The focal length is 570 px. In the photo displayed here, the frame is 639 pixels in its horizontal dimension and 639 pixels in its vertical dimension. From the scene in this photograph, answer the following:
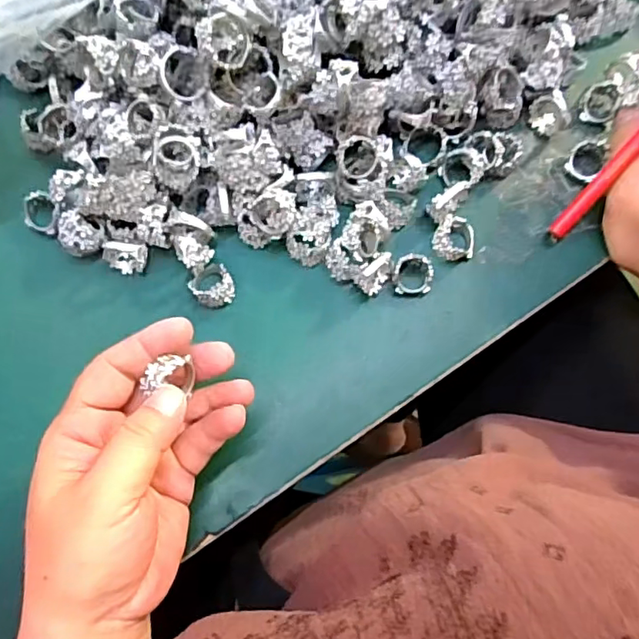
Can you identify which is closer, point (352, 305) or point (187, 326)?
point (187, 326)

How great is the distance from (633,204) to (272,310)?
0.658 ft

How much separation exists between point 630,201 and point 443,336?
0.396 feet

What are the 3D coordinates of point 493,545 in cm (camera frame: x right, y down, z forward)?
(5.2, 6.8, 16.5)

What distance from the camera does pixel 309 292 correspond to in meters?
0.322

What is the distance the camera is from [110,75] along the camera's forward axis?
30.6cm

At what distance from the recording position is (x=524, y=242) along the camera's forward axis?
13.29 inches

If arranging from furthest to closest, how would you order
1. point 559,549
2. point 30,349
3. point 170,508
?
point 30,349 → point 170,508 → point 559,549

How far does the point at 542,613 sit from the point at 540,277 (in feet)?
0.742

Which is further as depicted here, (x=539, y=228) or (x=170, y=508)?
(x=539, y=228)

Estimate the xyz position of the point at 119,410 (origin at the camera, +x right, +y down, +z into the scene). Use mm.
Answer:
(-87, 40, 241)

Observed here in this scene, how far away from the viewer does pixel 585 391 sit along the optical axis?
39.2 centimetres

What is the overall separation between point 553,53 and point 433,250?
0.124 meters

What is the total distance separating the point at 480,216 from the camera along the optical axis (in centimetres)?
33.9

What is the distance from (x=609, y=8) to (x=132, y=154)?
0.296m

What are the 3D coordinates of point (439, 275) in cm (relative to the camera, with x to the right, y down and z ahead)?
(6.8, -2.4, 32.9)

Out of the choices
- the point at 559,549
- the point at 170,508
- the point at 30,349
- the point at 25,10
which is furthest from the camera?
the point at 30,349

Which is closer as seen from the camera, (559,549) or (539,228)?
(559,549)

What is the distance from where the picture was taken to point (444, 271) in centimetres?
33.1

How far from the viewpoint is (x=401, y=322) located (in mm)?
320

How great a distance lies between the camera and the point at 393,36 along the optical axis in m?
0.315

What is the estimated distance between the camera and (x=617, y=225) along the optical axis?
0.326 m
